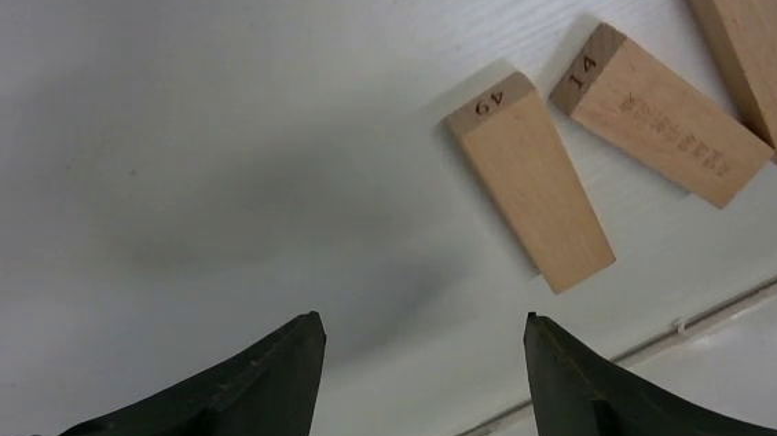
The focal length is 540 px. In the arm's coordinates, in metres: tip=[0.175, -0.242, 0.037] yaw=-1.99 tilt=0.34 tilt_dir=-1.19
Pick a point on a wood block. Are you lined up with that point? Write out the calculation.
Wood block: at (757, 2)
Where the gripper would land: (398, 253)
Offset right in the picture ≈ 0.096 m
Offset up in the picture ≈ 0.075 m
Picture right, in the arm's axes = (cos(yaw), sin(yaw)) = (cos(-1.99), sin(-1.99)) = (-0.407, -0.913)
Picture up, in the arm's axes = (-sin(yaw), cos(yaw)) = (0.913, -0.407)
Move = offset right · picture right + offset up · picture up = 0.096 · (-0.407, -0.913) + 0.075 · (0.913, -0.407) = (0.029, -0.118) m
Target = tip + move = (0.175, -0.242) + (0.029, -0.118) = (0.204, -0.360) m
Distance to move = √(0.029² + (-0.118)²) = 0.122 m
Lined up (within 0.02 m)? 0.122 ≥ 0.02, so no
